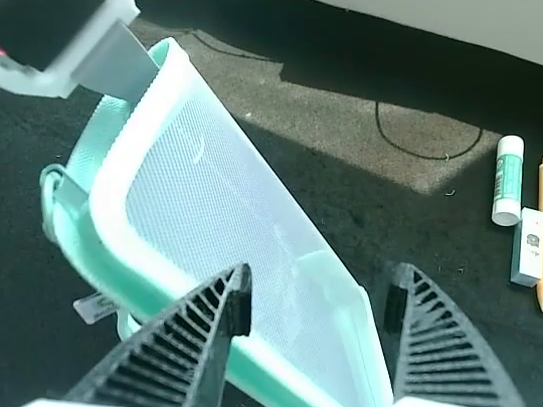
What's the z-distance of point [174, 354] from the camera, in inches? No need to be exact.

4

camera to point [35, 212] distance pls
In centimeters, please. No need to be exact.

38

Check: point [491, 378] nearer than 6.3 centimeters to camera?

no

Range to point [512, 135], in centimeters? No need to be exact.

41

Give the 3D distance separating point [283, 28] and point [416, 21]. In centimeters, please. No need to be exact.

14

